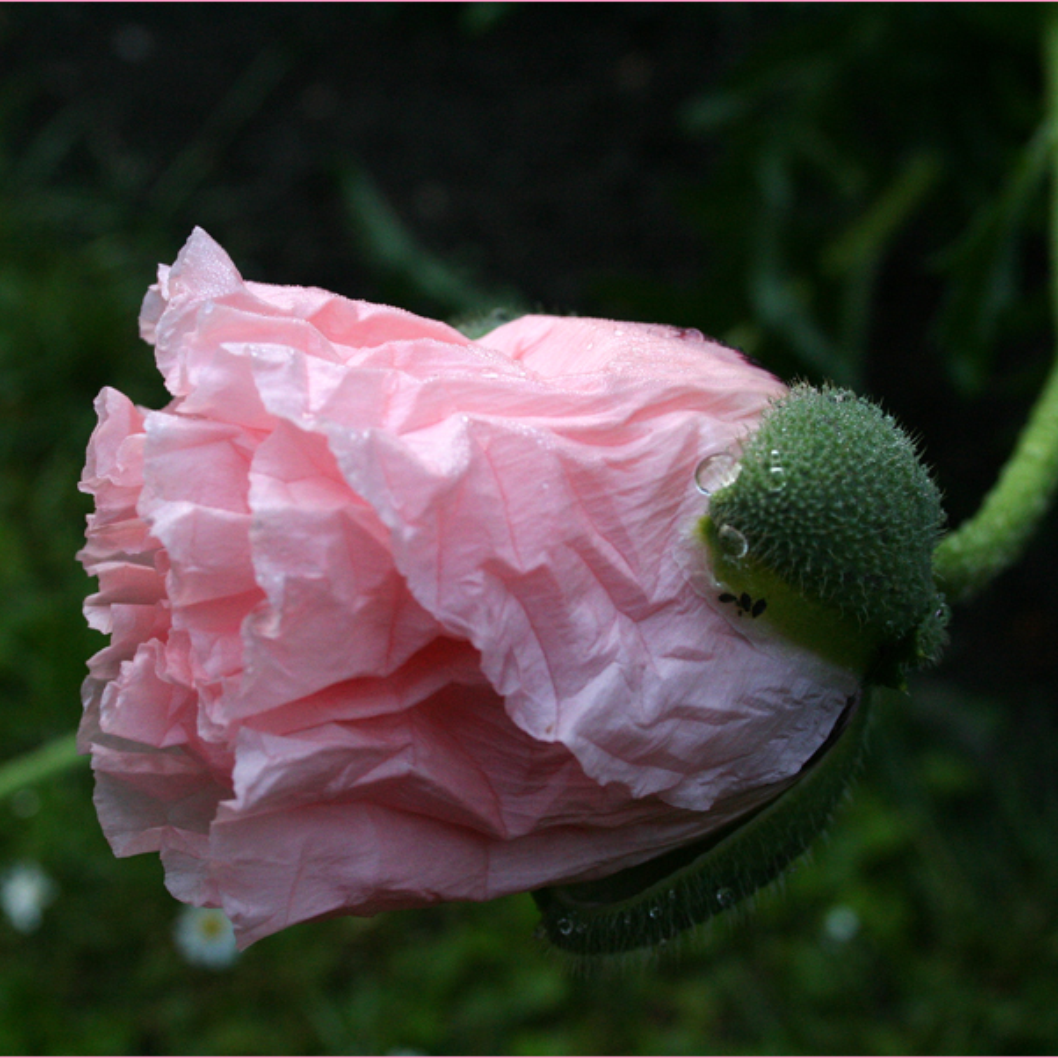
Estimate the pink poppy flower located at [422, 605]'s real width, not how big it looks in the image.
roughly 5.8 cm
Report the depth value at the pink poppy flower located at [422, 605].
Close to 12.7 cm.
